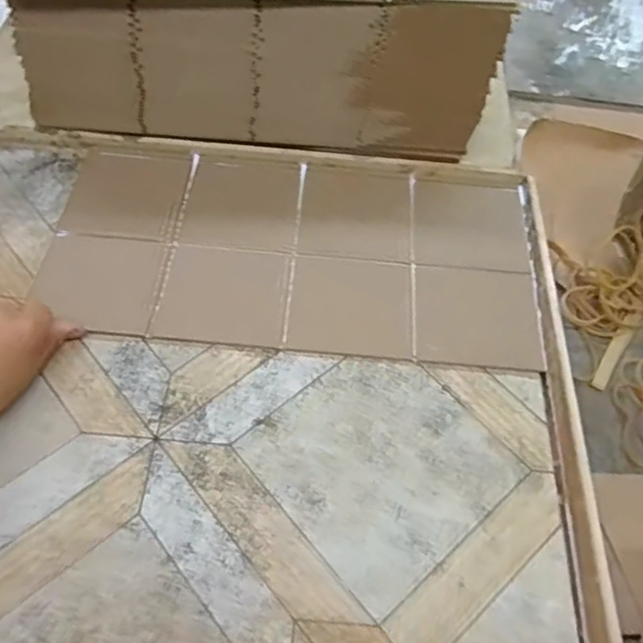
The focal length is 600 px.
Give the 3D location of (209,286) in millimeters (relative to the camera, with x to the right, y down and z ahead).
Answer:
(-99, -31, 525)

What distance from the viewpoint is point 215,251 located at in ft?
1.802

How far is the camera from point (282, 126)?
59.9 centimetres

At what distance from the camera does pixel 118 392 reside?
46.4 cm

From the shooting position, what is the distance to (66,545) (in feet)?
1.318

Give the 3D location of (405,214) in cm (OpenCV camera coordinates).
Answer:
(8.2, -10.4, 58.2)

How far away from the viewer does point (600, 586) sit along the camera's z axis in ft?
1.260

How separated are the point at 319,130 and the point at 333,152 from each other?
1.06 inches

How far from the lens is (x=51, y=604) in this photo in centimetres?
38.1

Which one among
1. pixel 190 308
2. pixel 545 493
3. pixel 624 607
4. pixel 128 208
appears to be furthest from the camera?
pixel 128 208

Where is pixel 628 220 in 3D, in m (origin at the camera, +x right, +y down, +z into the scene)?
(0.269, -0.088, 0.526)

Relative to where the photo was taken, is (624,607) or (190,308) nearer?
(624,607)

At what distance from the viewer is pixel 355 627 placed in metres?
0.383

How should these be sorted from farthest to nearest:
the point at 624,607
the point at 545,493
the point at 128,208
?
the point at 128,208 > the point at 545,493 > the point at 624,607

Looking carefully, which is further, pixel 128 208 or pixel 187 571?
pixel 128 208

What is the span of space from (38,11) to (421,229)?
39.6 centimetres

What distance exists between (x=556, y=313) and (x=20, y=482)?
43.8 cm

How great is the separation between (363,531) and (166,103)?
0.438m

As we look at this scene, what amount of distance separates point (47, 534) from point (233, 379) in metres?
0.169

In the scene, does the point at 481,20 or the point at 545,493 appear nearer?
the point at 545,493

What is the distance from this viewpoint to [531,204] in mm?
581

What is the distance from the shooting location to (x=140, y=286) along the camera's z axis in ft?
1.703

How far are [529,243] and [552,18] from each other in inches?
15.78
